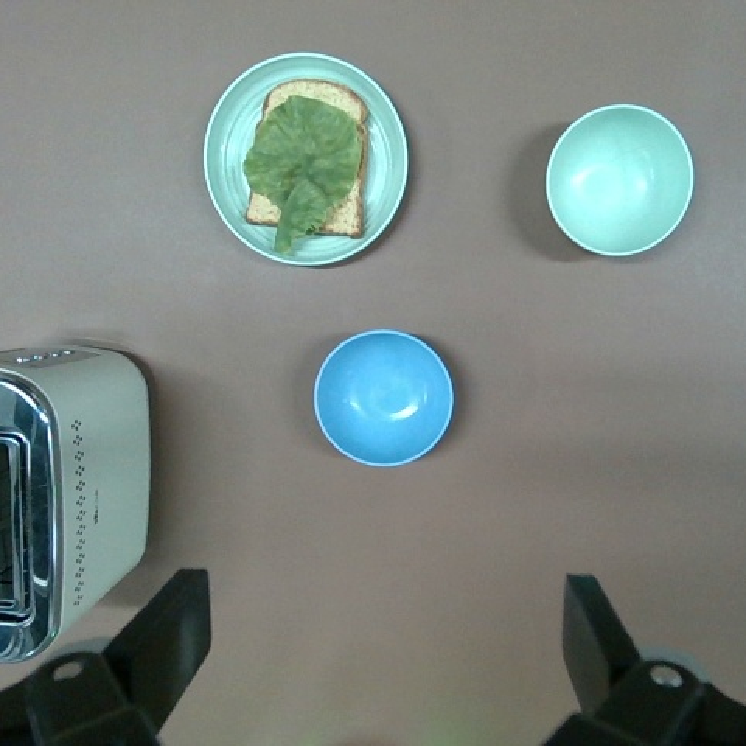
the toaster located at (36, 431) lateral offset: 29.6 centimetres left.
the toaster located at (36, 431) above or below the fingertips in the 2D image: Above.
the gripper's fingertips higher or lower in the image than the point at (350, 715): Higher.
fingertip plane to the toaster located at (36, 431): 30.4 centimetres.
